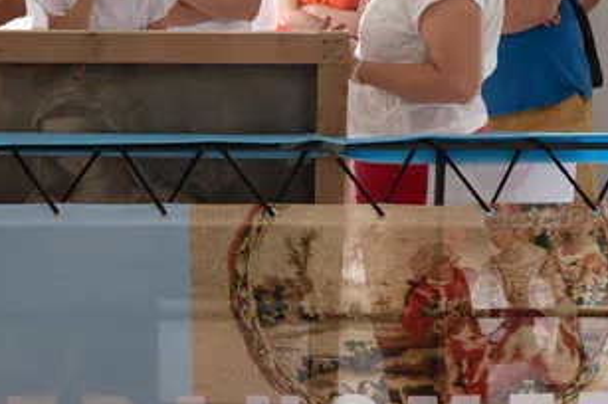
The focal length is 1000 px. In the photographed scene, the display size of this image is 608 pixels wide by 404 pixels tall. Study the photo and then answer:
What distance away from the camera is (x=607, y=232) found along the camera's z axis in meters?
1.39

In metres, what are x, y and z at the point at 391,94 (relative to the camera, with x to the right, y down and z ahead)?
(0.16, -0.20, 1.81)

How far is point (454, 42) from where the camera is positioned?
1.70 m

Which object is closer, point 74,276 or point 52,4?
point 74,276

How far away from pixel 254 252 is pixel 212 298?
8cm

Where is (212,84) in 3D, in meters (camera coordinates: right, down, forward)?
(-0.13, -0.17, 1.41)

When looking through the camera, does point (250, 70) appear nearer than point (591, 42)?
Yes

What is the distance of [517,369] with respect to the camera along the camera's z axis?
1.40 m

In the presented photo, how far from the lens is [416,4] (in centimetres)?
174

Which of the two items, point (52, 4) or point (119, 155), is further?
point (52, 4)

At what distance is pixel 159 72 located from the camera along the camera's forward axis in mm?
1404

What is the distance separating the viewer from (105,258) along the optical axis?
1.33 meters

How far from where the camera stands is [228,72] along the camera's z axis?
140 centimetres

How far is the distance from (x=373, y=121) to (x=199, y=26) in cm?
190

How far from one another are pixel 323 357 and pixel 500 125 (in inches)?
52.6

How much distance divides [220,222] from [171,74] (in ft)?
0.76

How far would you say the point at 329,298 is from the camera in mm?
1371

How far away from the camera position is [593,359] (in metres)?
1.41

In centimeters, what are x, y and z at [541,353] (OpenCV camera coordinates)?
(32, 20, 140)

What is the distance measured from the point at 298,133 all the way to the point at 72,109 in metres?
0.32

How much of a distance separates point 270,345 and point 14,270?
1.17 ft
